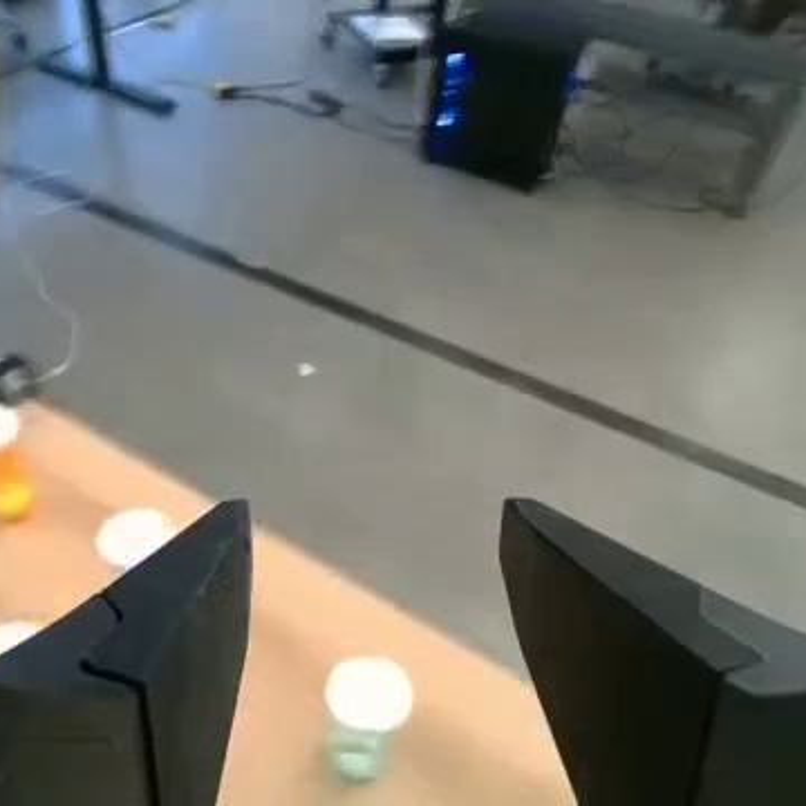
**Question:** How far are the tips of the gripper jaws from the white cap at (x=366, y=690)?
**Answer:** Looks like 6.5 in.

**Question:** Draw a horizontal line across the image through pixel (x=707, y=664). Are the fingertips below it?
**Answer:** No.

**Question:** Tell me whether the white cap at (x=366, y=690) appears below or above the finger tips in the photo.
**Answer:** The white cap at (x=366, y=690) appears below the finger tips in the photo.

